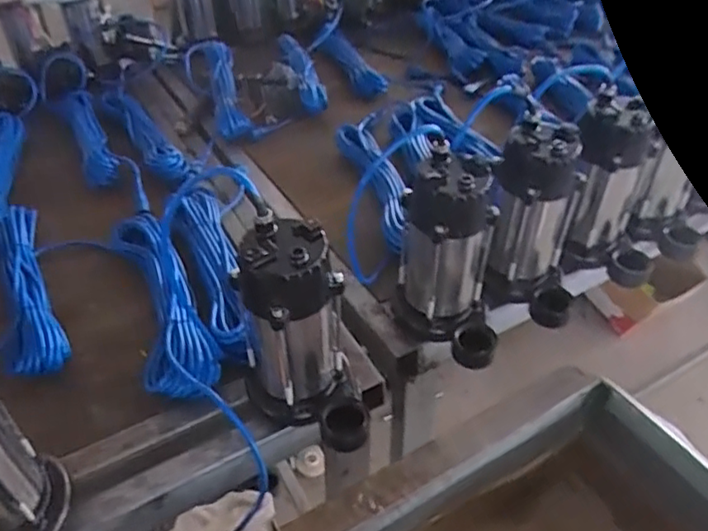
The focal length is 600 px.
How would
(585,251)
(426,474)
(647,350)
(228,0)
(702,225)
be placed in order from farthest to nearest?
(647,350) > (228,0) > (702,225) > (585,251) > (426,474)

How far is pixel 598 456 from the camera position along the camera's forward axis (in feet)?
2.411

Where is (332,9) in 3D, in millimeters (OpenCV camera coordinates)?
(-54, -627, 1472)

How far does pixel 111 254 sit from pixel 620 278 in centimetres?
74.6

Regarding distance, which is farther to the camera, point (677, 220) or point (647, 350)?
point (647, 350)

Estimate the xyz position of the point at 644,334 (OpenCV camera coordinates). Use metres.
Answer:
(0.821, 0.194, 1.697)

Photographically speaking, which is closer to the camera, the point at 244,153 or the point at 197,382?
the point at 197,382

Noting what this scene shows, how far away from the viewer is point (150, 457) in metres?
0.676

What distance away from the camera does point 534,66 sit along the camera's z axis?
4.251ft

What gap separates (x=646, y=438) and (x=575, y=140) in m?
0.360

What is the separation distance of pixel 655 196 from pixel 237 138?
72.0cm

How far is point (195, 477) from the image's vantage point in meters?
0.651

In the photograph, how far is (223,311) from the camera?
798 millimetres

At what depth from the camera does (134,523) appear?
2.118ft

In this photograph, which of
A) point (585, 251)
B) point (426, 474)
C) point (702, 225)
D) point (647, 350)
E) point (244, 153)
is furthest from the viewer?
point (647, 350)

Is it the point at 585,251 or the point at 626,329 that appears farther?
the point at 626,329

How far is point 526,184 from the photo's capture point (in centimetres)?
72.7

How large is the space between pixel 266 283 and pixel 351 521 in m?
0.263

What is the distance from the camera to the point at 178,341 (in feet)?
2.383

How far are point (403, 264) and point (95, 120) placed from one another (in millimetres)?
688

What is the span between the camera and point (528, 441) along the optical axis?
0.721m

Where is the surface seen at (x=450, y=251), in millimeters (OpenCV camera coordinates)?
(112, -17, 693)

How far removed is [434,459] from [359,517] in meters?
0.099
